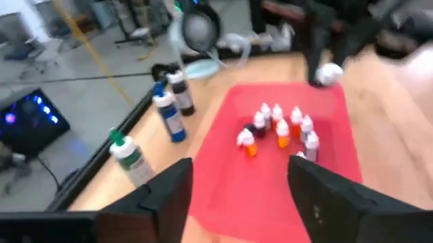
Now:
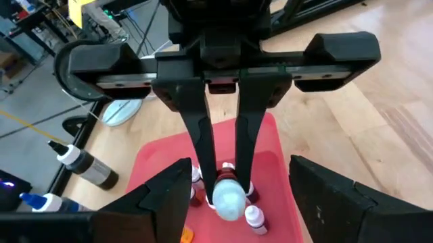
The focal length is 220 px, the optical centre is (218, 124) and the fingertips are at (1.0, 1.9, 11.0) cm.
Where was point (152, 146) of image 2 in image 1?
[241, 88]
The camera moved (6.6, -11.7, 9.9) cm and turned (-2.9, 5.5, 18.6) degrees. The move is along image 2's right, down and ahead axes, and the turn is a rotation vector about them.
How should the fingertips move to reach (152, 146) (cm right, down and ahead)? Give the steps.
In image 1: (241, 88)
Lens distortion: small
Corrected for the turn = (241, 88) rotated by (2.9, -5.5, -18.6) degrees = (206, 75)
Shift in y = 75 - 146 = -71 px
Pixels from centre = 75 - 124 = -49 px
Depth = (focal length * move down - pixels from centre * move ahead) / shift = (220 * (-11.7) - (-49) * 9.9) / (-71) = (-2574 - (-485.1)) / (-71) = -2088.9 / (-71) = 29.4 cm
Right of the camera = (x - centre x) * depth / focal length = (152 - 218) * 29.4 / 220 = -8.8 cm
Down from the camera = (y - centre y) * depth / focal length = (146 - 124) * 29.4 / 220 = 2.9 cm
Offset = (right, down, depth) - fingertips = (-8.8, 2.9, 29.4) - (1.0, 1.9, 11.0) = (-9.8, 1.0, 18.4) cm
Between the fingers? no
